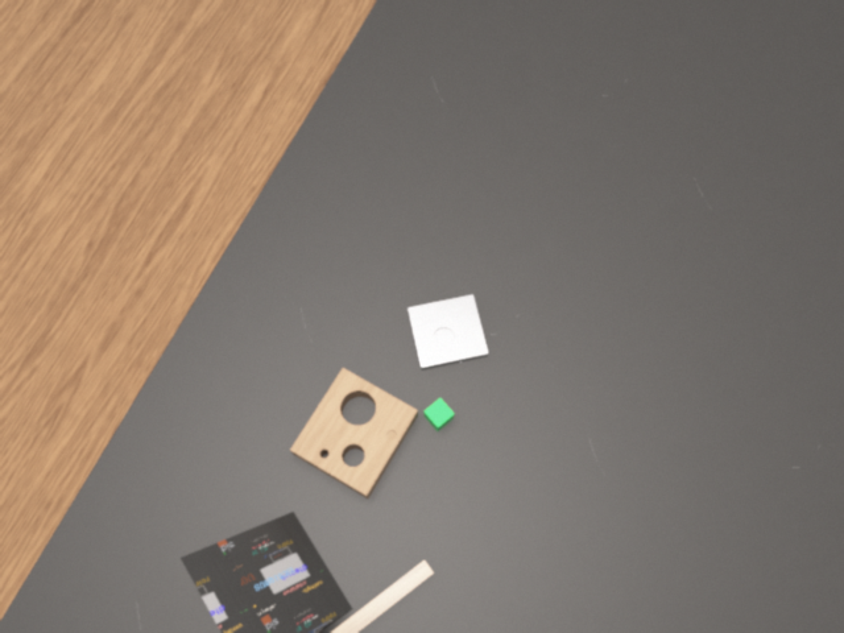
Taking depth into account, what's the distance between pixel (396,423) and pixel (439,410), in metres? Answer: 0.052 metres
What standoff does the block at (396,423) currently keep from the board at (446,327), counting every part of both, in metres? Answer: 0.049 metres
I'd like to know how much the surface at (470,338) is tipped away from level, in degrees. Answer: 0°
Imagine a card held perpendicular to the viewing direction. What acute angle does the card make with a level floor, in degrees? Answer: 20°
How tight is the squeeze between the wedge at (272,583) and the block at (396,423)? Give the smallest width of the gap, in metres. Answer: 0.053 metres
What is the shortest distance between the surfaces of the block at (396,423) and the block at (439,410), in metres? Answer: 0.007 metres
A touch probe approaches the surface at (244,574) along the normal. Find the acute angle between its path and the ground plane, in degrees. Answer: 41°
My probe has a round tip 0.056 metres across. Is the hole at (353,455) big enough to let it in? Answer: no
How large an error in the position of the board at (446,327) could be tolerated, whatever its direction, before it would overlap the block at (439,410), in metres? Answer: 0.043 metres
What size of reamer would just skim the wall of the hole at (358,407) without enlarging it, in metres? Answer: 0.040 metres
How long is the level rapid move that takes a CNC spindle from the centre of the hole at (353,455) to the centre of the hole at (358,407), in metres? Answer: 0.054 metres
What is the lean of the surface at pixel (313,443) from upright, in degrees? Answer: 89°
